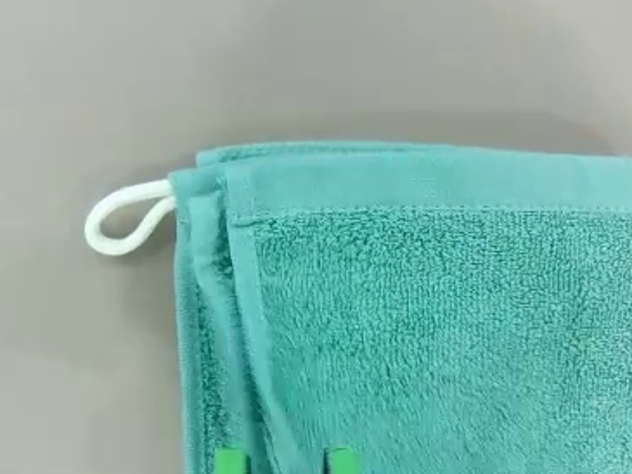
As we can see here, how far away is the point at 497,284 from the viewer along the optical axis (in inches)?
6.87

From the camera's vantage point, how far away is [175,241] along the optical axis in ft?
0.667

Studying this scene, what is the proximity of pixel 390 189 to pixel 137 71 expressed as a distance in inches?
3.70

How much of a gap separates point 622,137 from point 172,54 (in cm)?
16.4

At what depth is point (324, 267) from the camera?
7.02 inches

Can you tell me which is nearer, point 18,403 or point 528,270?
point 528,270

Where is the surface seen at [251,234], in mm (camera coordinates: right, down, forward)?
(-18, -1, 181)

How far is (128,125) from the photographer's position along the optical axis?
7.92 inches

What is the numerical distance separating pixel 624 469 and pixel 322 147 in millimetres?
143

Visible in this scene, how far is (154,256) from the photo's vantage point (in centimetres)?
20.3

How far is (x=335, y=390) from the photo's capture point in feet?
0.571

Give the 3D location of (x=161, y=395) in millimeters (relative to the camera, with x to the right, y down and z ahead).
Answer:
(-52, 53, 203)

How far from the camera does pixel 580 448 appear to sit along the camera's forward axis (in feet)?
0.585

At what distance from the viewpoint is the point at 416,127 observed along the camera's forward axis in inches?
8.23

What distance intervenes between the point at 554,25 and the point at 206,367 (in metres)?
0.172

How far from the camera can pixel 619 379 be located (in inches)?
7.04

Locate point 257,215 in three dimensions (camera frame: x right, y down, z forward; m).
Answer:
(-0.017, -0.006, 0.181)

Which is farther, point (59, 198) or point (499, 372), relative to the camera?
point (59, 198)

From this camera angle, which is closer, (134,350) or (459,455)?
(459,455)

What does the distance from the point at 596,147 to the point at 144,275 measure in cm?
16.6

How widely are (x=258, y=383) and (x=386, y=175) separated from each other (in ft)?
0.229
